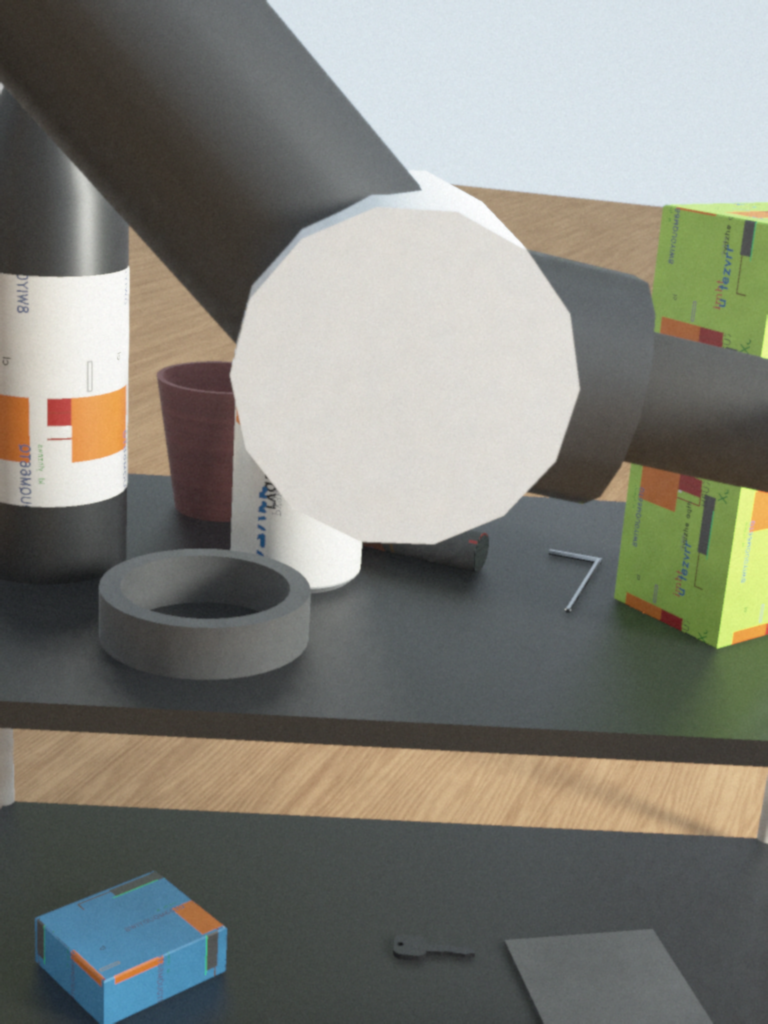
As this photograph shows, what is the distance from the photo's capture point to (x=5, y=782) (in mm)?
936

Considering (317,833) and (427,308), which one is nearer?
(427,308)

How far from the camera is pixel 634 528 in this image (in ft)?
2.334

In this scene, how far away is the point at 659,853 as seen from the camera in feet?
3.074

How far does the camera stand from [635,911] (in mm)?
873

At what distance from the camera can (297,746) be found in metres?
1.068

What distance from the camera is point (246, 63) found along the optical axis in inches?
15.43

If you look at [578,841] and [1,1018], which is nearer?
[1,1018]

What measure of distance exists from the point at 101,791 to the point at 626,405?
0.666 m

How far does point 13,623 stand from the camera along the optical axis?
0.654 metres

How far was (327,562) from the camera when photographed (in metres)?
0.705

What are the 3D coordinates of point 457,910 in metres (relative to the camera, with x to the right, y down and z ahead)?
(0.044, 0.238, 0.862)

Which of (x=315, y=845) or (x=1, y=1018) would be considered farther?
(x=315, y=845)

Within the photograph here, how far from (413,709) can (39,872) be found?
376mm

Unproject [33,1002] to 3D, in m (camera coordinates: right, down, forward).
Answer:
(-0.184, 0.258, 0.758)

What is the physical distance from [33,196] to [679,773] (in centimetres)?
65.9

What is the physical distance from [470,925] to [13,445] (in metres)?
0.394
